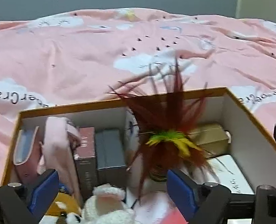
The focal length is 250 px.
the pink bed cover at pixel x=79, y=50 further than 1.1 meters from cam
nope
The pink pouch at pixel x=59, y=144 vs the white case at pixel x=231, y=171, which is nearer the lens?
the pink pouch
Which one is closer to the lens, the spot at pixel x=58, y=216 or the dark red feather toy at pixel x=167, y=124, in this image?
the spot at pixel x=58, y=216
In terms of depth, which comes first from the camera: the gold box at pixel x=211, y=138 or the open cardboard box at pixel x=255, y=144?
the open cardboard box
Straight-line distance, the dark red feather toy at pixel x=167, y=124 to the pink pouch at pixel x=59, y=144? Roughly is fine.
0.14 meters
the spot at pixel x=49, y=53 further than 0.28 meters from cam
yep
